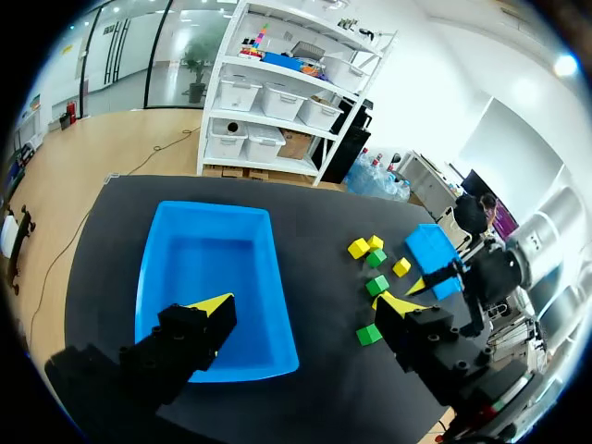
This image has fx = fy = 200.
Which of pixel [355, 120] and the bin seen at [209, 267] is at the greater distance from the camera?

pixel [355, 120]

which one is more distant pixel [226, 140] or pixel [258, 309]

pixel [226, 140]

How far away from the viewer does pixel [422, 93] sit (metres)?

1.7 m

What's the depth of pixel [331, 248] in this frame (metres)?

0.4 m

closer to camera: pixel [352, 153] or pixel [432, 206]?

pixel [352, 153]

what is distance between pixel [352, 153] and the bin seen at [209, 267]
Answer in metres.

1.9 m

